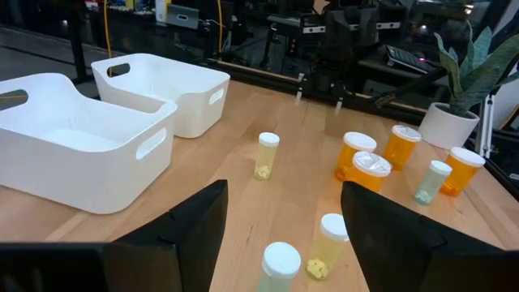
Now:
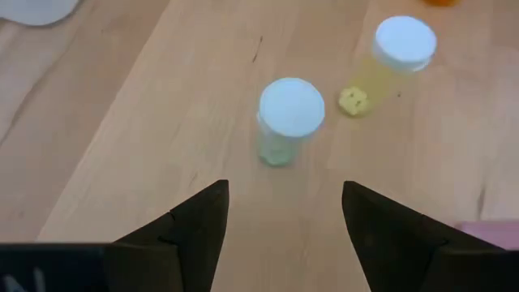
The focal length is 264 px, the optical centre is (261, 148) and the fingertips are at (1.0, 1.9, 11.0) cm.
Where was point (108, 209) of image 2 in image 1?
out of view
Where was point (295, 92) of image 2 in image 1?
[284, 248]
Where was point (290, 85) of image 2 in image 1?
[280, 245]
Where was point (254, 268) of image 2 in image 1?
out of view
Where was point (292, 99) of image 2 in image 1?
[282, 252]
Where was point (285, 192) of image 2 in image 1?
out of view
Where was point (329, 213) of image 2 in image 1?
out of view
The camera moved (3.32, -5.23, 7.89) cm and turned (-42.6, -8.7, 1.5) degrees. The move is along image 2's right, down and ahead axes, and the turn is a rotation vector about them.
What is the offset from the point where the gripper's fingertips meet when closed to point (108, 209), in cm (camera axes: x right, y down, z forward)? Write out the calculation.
In image 1: out of view, so can't triangulate
Depth ≈ 15.0 cm
Right of the camera = (x - centre x) * depth / focal length = (108 - 261) * 15.0 / 264 = -8.7 cm
Down from the camera = (y - centre y) * depth / focal length = (209 - 148) * 15.0 / 264 = 3.5 cm
From the fingertips = (right, down, depth) - fingertips = (-8.7, 3.5, 15.0) - (1.0, 1.9, 11.0) = (-9.7, 1.6, 4.0) cm
Between the fingers? no
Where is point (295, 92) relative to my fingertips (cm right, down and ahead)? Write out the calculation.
In image 1: (284, 248)
Lens distortion: small
With the camera's turn undone = (284, 248) rotated by (42.6, 8.7, -1.5) degrees = (328, 40)
Parallax in y = 40 - 92 = -52 px
Pixels from centre = 40 - 148 = -108 px
Depth = (focal length * move down - pixels from centre * move ahead) / parallax = (264 * (-5.23) - (-108) * 7.89) / (-52) = (-1380.72 - (-852.12)) / (-52) = -528.6 / (-52) = 10.2 cm
Right of the camera = (x - centre x) * depth / focal length = (295 - 261) * 10.2 / 264 = 1.3 cm
Down from the camera = (y - centre y) * depth / focal length = (92 - 148) * 10.2 / 264 = -2.2 cm
From the fingertips = (right, down, depth) - fingertips = (1.3, -2.2, 10.2) - (1.0, 1.9, 11.0) = (0.3, -4.1, -0.8) cm
Between the fingers? no
